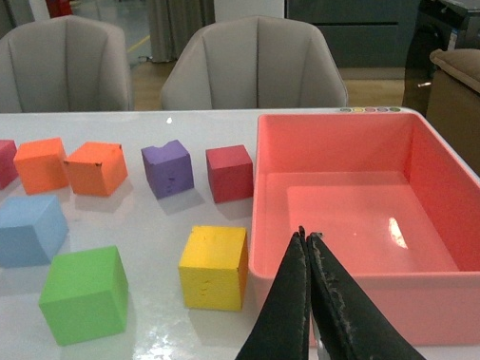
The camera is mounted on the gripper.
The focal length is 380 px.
What gripper opening do I need for the purple cube seen at (167, 164)?
Options: 24.5 centimetres | 6.6 centimetres | 47.3 centimetres | 12.7 centimetres
=> 6.6 centimetres
what is distance between the purple cube seen at (167, 164) and the pink bin seen at (393, 212)
Options: 55.8 centimetres | 32.8 centimetres
=> 32.8 centimetres
